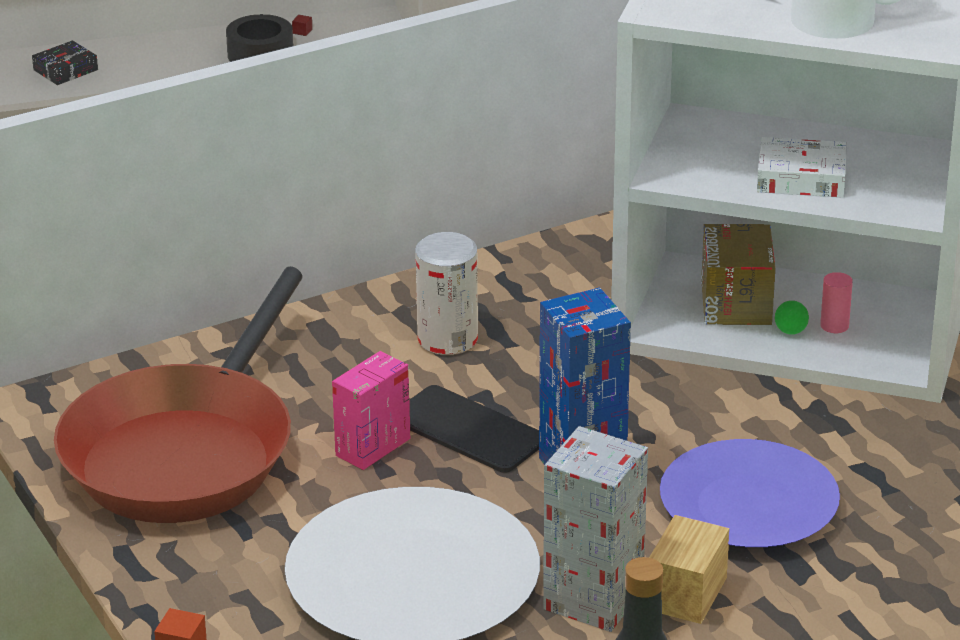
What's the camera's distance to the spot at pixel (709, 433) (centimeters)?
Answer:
284 cm.
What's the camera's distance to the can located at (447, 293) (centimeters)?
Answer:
291 cm.
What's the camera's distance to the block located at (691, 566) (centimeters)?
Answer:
255 cm.
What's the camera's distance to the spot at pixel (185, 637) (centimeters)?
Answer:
251 cm.
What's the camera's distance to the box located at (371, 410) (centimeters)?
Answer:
276 cm.
